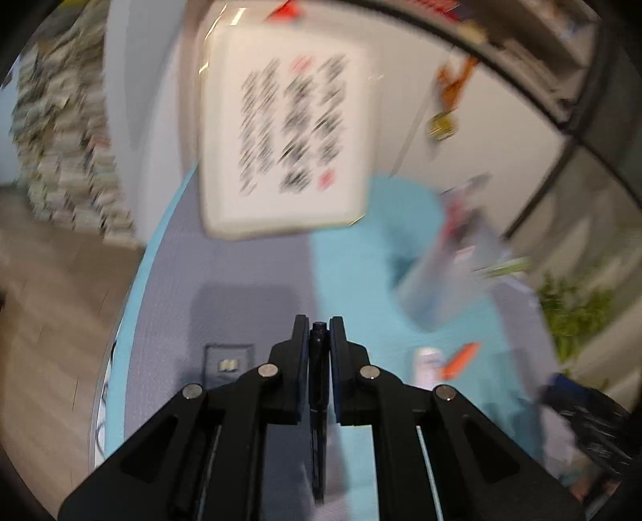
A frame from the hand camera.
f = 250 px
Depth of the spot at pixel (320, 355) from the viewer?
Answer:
Depth: 11 centimetres.
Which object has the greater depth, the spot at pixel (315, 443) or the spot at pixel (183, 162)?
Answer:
The spot at pixel (183, 162), I'd say.
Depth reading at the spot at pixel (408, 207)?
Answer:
Looks like 38 centimetres.
